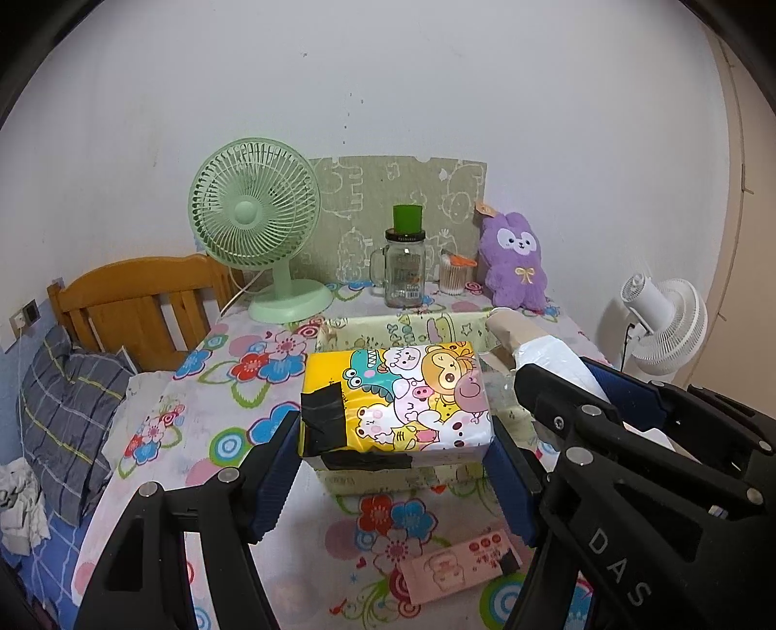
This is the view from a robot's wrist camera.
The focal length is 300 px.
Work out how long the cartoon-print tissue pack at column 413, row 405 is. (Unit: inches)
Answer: I'd guess 2.8in.
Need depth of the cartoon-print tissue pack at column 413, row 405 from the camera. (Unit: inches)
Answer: The cartoon-print tissue pack at column 413, row 405 sits about 4.3in away.
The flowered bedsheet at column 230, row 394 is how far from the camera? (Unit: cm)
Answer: The flowered bedsheet at column 230, row 394 sits about 34.9cm away.
